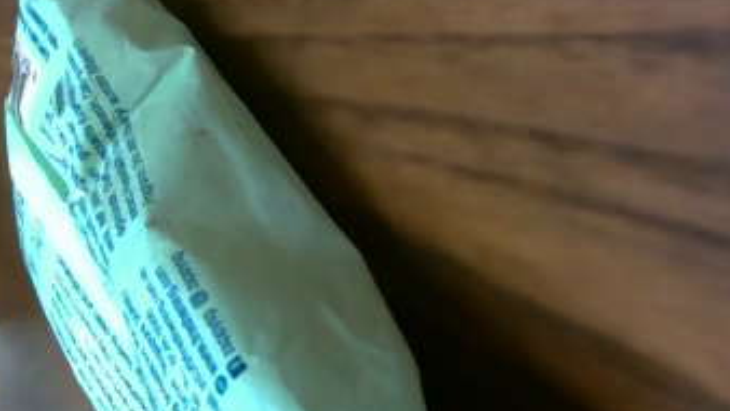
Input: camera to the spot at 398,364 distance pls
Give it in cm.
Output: 7.8
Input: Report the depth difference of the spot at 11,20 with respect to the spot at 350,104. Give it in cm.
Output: 14.8
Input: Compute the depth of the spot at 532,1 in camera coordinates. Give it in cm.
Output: 6.7
